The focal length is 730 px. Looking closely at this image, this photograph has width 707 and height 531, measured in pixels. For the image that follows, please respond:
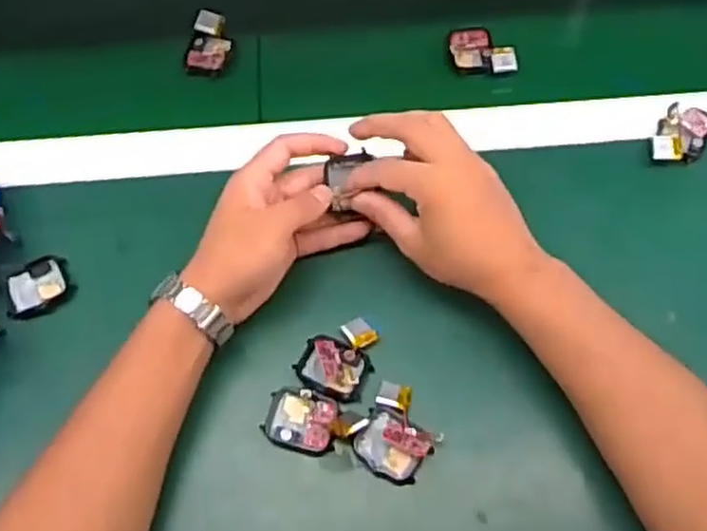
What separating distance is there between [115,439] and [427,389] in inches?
7.78

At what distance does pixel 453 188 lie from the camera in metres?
0.462

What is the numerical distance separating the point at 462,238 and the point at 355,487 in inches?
6.71

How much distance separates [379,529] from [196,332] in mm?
166

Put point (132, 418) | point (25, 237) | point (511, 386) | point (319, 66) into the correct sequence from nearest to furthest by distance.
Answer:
point (132, 418), point (511, 386), point (25, 237), point (319, 66)

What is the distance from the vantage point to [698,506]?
0.386 m

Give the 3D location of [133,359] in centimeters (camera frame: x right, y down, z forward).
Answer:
(-13.1, 5.6, 43.8)

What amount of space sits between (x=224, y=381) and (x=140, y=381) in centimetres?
5.8

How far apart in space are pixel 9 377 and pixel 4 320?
0.040 m

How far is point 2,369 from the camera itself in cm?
50.8

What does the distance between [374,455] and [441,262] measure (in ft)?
0.426

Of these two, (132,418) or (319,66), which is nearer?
(132,418)

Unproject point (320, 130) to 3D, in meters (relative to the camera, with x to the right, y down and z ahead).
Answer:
(-0.023, -0.093, 0.507)

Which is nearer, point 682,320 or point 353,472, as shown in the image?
point 353,472

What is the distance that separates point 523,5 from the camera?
80.9 cm

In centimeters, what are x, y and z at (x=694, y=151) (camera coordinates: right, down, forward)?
(25.6, -8.6, 54.4)

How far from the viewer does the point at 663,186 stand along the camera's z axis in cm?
55.1

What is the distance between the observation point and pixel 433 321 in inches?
19.96

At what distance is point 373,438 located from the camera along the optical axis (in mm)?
469

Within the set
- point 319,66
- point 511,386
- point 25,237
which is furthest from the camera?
point 319,66

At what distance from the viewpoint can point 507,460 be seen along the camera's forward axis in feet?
1.531

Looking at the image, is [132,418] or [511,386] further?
[511,386]

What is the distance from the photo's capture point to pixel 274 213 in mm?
468
